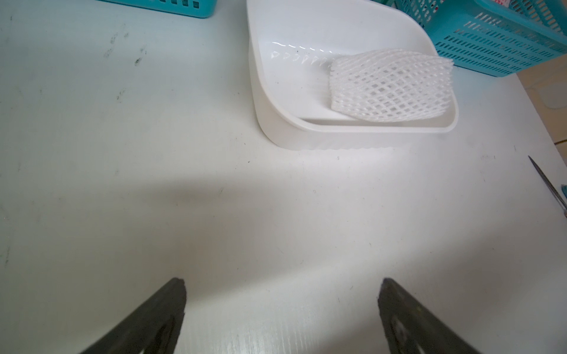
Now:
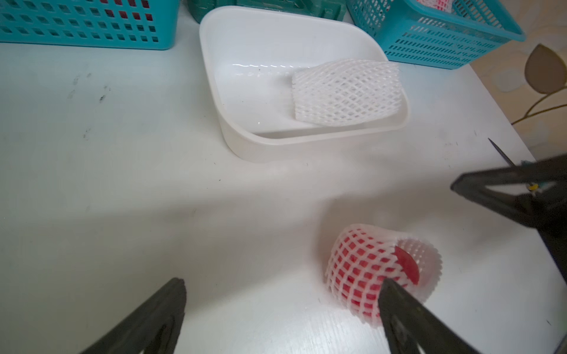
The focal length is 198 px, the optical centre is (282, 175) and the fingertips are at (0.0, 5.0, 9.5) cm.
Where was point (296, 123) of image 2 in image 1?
[331, 113]
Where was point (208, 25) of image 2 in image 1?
out of view
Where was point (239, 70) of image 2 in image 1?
[277, 49]
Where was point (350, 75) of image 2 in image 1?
[400, 66]
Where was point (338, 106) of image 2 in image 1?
[381, 99]
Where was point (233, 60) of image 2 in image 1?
[273, 36]
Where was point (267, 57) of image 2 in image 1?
[308, 38]
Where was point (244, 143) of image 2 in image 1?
[280, 124]
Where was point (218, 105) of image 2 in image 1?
[260, 79]
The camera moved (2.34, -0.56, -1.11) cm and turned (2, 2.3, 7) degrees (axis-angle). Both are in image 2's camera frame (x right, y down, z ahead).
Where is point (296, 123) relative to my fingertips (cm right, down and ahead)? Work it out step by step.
Same point in image 1: (331, 113)
Lens distortion: small
Without the rotation = (331, 113) rotated by (-2, -2.3, -7) degrees = (315, 116)
Disparity in x = 315 - 296 = 19 px
Pixels from centre = 315 - 282 = 33 px
Depth = (focal length × move right - pixels from centre × move ahead) / disparity = (198 × 2.34 - 33 × (-1.11)) / 19 = (463.32 - (-36.63)) / 19 = 499.95 / 19 = 26.3 cm
Right of the camera ≈ 1.8 cm
Down from the camera ≈ -6.5 cm
Offset = (right, down, depth) - fingertips = (1.8, -6.5, 26.3) - (0.0, 5.0, 9.5) = (1.8, -11.5, 16.8) cm
Between the fingers? no
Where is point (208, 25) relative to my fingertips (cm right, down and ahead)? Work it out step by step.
Same point in image 1: out of view, so can't triangulate
Depth by eye ≈ 19.5 cm
Right of the camera ≈ -7.3 cm
Down from the camera ≈ -13.9 cm
Offset = (right, down, depth) - fingertips = (-7.3, -13.9, 19.5) - (0.0, 5.0, 9.5) = (-7.3, -18.9, 10.0) cm
Between the fingers? no
